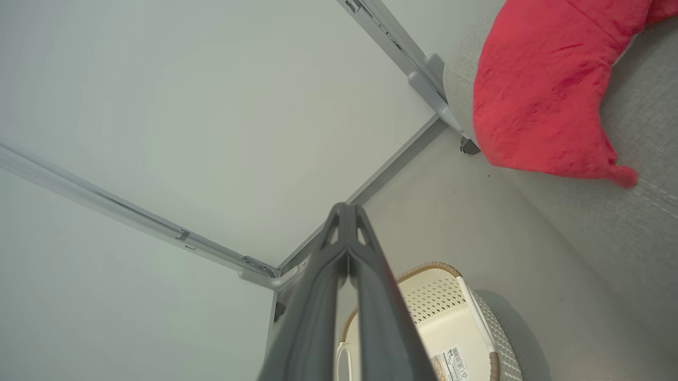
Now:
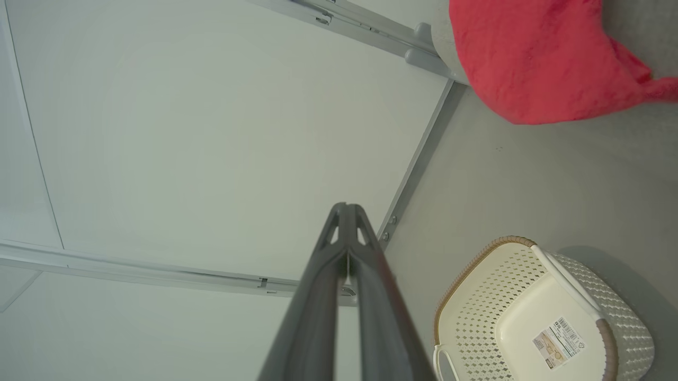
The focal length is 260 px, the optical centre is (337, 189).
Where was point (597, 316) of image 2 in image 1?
[492, 349]
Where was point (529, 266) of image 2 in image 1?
[450, 293]
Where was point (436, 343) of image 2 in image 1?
[342, 340]
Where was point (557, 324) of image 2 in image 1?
[450, 351]
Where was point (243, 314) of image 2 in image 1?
[154, 261]
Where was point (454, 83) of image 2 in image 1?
[438, 120]
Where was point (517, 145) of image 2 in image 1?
[470, 192]
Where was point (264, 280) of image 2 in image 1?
[185, 233]
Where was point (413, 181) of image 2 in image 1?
[370, 192]
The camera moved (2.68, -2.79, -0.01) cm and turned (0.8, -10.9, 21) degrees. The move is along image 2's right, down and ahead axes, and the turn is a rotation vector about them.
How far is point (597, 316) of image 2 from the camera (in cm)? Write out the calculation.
In image 1: (492, 349)
Lens distortion: too large to triangulate
Estimated depth ≈ 27.0 cm
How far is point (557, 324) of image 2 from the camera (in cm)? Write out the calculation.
In image 1: (450, 351)
Lens distortion: too large to triangulate
Estimated depth ≈ 43.7 cm
